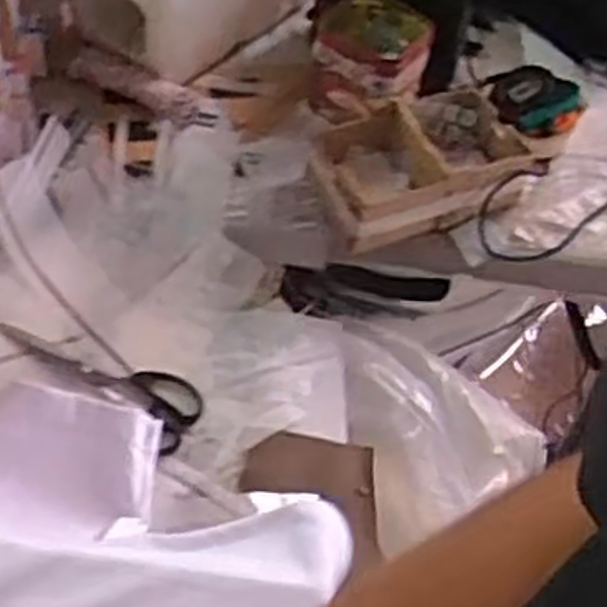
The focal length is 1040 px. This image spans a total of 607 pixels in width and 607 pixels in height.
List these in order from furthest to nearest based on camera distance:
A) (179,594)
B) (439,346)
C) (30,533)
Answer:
1. (439,346)
2. (30,533)
3. (179,594)

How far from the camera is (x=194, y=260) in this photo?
2.980 feet

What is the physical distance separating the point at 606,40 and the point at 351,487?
24.00 inches

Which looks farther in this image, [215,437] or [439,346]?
[439,346]

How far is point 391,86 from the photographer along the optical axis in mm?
959

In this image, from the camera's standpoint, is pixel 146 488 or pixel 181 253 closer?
pixel 146 488

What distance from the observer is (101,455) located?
2.573 feet

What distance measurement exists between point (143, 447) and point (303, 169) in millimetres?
310

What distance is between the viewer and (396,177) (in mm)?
949

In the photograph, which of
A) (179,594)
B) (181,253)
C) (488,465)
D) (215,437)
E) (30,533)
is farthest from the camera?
(488,465)

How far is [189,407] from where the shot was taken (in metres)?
0.83

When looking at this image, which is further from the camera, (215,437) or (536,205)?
(536,205)

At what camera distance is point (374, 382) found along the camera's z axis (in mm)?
1261

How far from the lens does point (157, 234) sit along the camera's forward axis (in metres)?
0.91

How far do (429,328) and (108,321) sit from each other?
29.50 inches

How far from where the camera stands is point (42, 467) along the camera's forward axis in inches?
30.42

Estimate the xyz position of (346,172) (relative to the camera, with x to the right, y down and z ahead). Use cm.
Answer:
(3.7, -11.5, 92.3)

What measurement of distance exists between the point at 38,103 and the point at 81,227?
0.13 meters

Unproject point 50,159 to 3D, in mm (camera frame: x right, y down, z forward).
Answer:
(-222, -126, 909)

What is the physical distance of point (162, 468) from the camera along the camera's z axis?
804 mm

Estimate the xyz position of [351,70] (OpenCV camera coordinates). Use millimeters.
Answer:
(43, -212, 956)

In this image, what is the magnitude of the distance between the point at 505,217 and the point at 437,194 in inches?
4.16

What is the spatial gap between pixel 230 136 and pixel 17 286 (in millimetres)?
248
